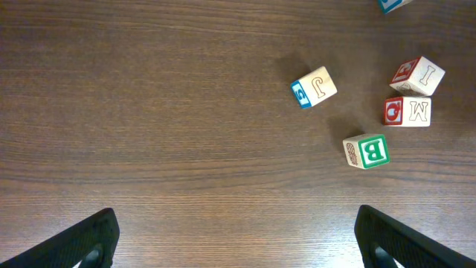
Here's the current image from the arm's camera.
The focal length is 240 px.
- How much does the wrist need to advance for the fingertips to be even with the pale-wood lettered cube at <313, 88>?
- That'd be 6.4 in.
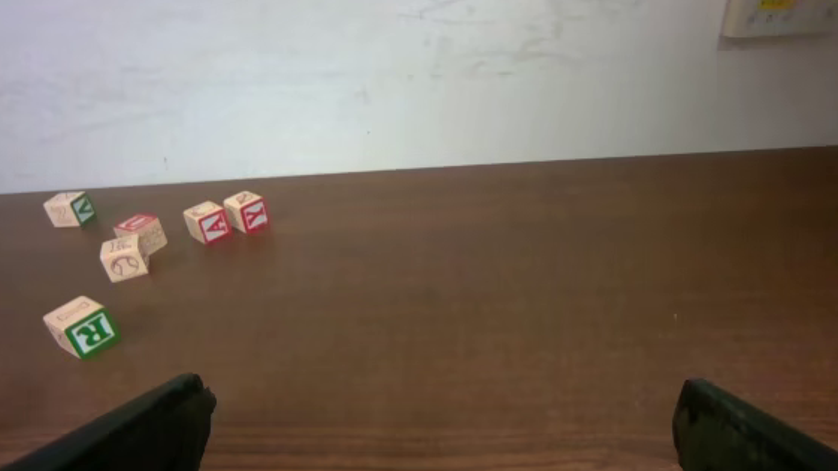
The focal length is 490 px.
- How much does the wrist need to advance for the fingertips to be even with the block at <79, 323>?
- That'd be 8.3 in.
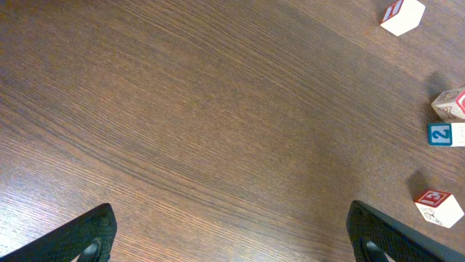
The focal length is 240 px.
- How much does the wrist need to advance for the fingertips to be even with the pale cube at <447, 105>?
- That'd be 8.7 in.
